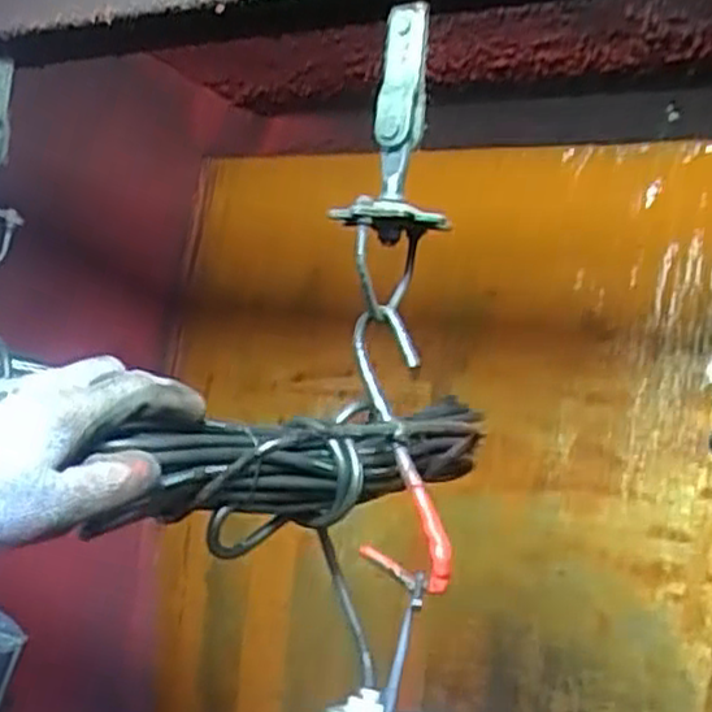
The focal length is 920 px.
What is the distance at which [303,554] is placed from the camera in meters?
1.50

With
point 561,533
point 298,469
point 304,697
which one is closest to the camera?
point 298,469

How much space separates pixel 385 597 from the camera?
4.631 ft

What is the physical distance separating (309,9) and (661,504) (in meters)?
0.84

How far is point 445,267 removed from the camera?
1344 millimetres

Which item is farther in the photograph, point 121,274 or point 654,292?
point 121,274

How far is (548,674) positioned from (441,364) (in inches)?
17.79

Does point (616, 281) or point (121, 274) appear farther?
point (121, 274)

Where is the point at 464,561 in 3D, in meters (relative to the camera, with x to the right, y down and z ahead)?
(0.157, 0.299, 1.335)

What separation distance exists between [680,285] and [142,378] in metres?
0.94

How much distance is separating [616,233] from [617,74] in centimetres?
25.1

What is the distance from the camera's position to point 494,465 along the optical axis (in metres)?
1.32

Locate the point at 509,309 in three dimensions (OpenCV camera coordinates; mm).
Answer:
(228, -68, 1357)

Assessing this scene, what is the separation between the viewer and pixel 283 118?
171.9cm

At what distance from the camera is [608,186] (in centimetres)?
125.8

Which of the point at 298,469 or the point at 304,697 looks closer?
the point at 298,469

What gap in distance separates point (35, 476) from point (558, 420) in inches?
36.88

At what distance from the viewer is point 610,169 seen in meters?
1.27

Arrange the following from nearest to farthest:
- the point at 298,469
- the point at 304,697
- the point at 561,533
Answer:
the point at 298,469
the point at 561,533
the point at 304,697

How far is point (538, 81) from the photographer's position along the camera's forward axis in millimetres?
1423

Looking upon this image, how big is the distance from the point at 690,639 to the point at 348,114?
0.99m

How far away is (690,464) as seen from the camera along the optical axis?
117.1 centimetres

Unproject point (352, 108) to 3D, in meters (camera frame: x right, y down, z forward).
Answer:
(-0.006, -0.430, 1.581)
